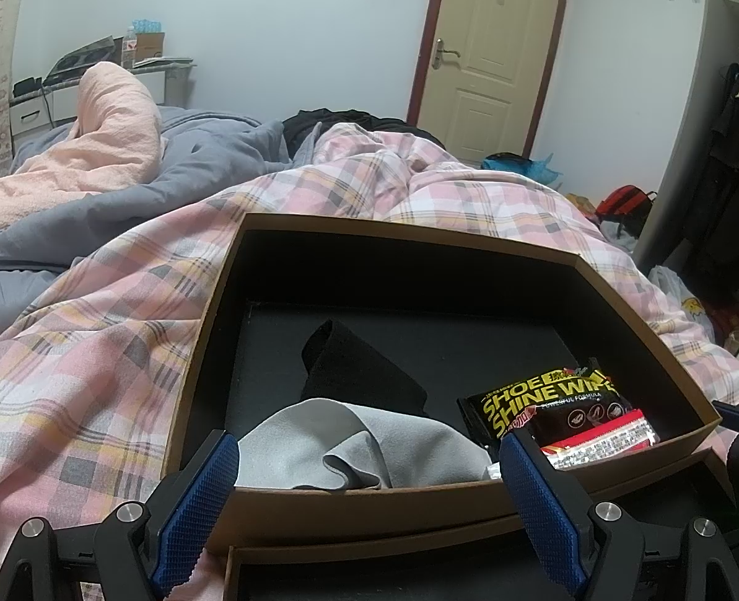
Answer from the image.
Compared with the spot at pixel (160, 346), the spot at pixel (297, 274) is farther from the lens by 105mm.
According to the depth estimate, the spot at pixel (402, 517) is 132mm from the camera.
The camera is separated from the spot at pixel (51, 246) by 244mm.
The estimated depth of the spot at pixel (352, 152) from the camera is 563mm.
